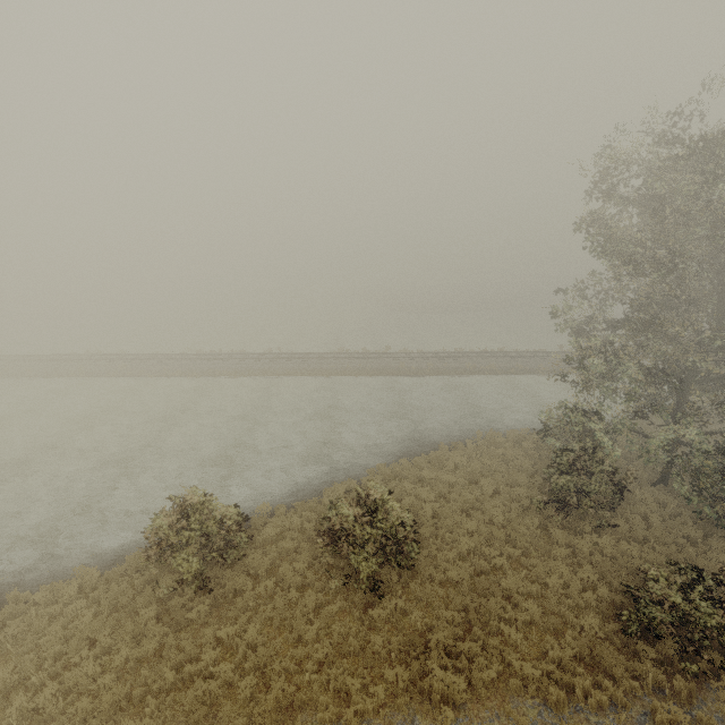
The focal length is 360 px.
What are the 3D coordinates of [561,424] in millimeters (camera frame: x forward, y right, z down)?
(17000, 9323, 2895)

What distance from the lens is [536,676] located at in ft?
29.4

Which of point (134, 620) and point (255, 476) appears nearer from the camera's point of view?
point (134, 620)

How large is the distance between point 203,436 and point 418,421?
43.3 ft

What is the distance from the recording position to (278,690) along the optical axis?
8.52m

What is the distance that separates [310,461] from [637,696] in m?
14.1

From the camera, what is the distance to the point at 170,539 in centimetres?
1016

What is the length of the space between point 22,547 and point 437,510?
614 inches

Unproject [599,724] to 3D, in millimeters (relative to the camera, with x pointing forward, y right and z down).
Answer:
(8195, 5365, 8183)

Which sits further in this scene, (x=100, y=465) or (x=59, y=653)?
(x=100, y=465)

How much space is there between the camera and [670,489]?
1659 cm

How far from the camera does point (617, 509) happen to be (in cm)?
1488

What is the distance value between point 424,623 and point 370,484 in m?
4.10

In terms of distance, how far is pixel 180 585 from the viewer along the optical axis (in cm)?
1166

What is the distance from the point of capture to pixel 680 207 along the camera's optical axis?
11.9 meters

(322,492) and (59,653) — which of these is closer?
(59,653)

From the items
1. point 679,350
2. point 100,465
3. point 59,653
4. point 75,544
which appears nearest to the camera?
point 59,653

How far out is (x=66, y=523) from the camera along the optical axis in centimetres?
1453

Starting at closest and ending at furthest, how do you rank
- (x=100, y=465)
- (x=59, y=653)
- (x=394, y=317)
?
(x=59, y=653), (x=100, y=465), (x=394, y=317)

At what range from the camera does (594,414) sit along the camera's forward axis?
48.4 ft
